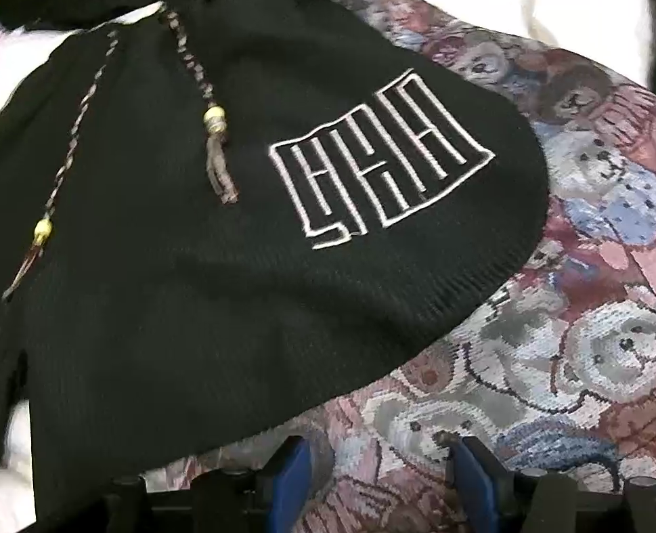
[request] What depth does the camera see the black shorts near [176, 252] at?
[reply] 215mm
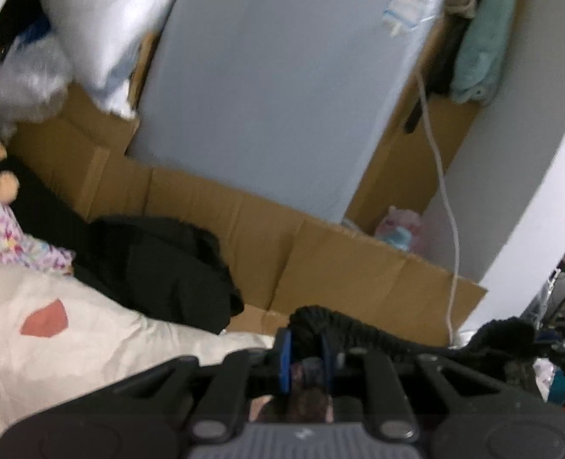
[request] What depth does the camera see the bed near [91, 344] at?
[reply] 377mm
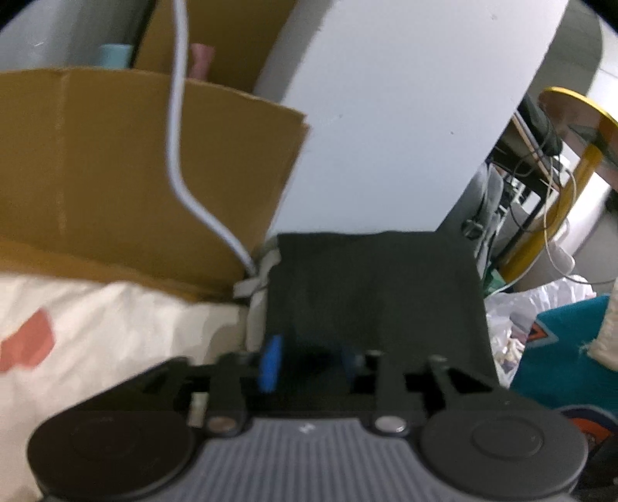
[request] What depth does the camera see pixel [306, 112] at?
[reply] 244mm
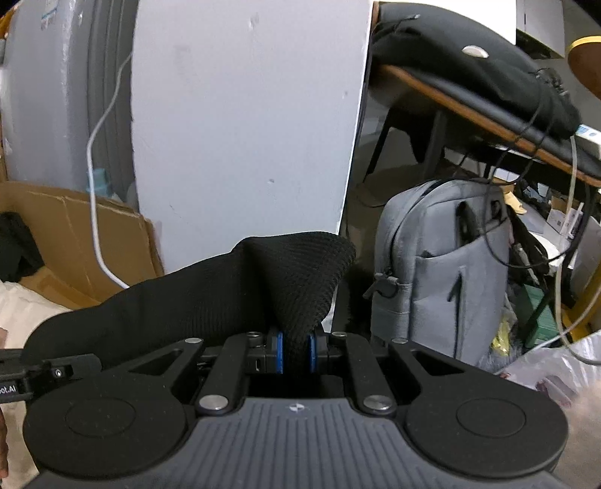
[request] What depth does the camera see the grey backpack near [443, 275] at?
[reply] 269mm
